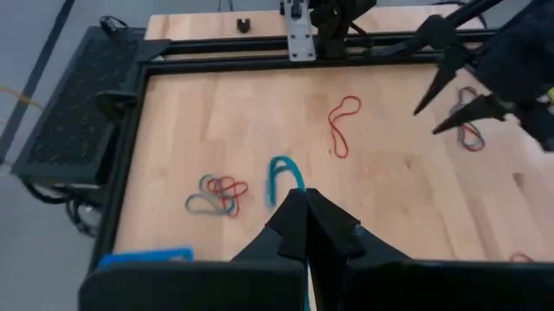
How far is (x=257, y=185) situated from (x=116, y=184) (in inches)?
8.52

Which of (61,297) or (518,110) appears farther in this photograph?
(61,297)

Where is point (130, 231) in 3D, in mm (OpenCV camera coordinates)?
(-218, 107, 408)

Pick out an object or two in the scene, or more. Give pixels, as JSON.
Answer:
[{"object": "blue-green rubber band", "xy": [297, 173]}]

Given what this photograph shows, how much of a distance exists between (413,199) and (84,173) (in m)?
0.793

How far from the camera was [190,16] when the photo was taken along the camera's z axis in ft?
1.980

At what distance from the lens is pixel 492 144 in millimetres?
470

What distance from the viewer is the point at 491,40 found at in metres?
0.301

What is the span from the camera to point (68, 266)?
1.176 meters

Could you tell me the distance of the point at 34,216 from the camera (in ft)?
4.186

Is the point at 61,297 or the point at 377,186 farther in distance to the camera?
the point at 61,297

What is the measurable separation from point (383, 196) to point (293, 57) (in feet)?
0.992

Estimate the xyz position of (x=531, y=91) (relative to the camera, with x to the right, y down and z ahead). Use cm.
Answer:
(24.7, -6.6, 27.3)

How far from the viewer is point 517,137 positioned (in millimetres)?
476

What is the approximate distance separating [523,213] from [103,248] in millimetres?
614

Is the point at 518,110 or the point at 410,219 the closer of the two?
the point at 518,110

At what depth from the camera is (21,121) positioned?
1.523 m

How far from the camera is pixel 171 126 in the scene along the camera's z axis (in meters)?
0.490
